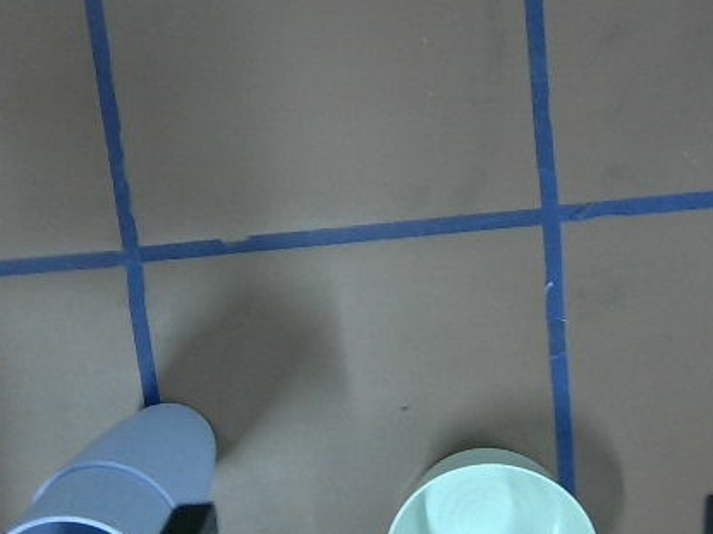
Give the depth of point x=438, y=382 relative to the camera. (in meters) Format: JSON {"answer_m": 0.472}
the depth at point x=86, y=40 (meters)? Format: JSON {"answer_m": 0.447}
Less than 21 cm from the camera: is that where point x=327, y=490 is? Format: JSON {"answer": false}
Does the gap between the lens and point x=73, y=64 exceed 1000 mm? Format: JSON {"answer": false}
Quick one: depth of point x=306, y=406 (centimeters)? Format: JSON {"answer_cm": 48.4}
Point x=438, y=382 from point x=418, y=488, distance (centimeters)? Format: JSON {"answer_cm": 6.2}
